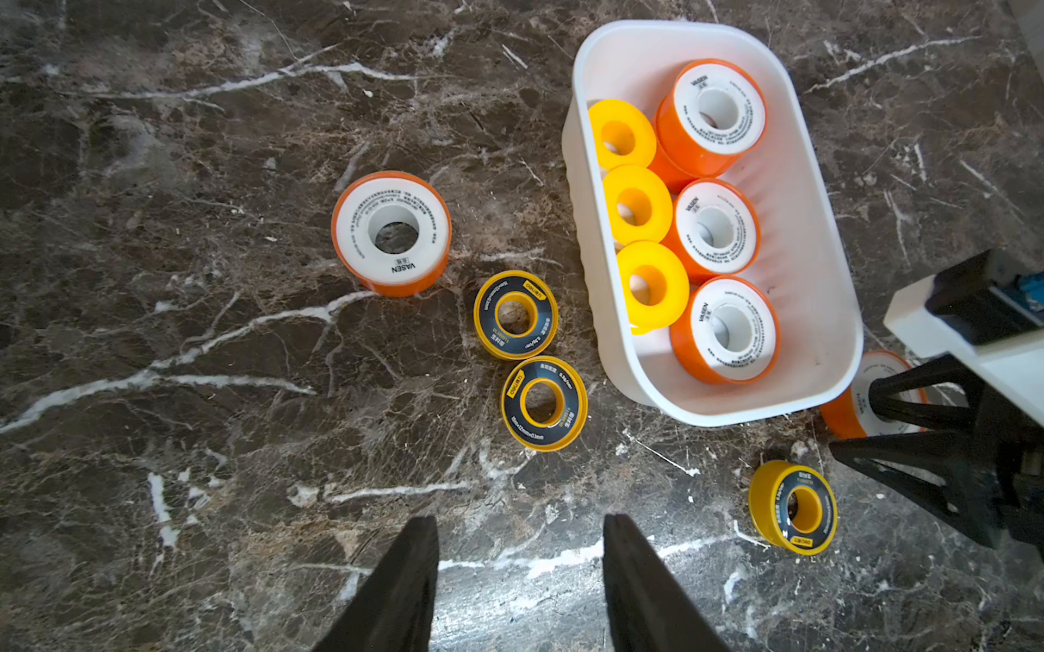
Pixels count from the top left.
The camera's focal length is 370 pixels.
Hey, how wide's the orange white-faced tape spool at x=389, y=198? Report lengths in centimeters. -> Around 7 centimeters across.
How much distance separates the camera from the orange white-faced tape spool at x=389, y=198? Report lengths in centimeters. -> The camera is 23 centimeters from the orange white-faced tape spool at x=389, y=198.
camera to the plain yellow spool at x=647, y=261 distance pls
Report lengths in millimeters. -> 251 millimeters from the camera.
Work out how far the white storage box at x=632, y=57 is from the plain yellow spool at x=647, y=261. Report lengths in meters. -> It comes to 0.14 meters.
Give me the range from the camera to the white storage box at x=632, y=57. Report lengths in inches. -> The white storage box at x=632, y=57 sits about 10 inches away.
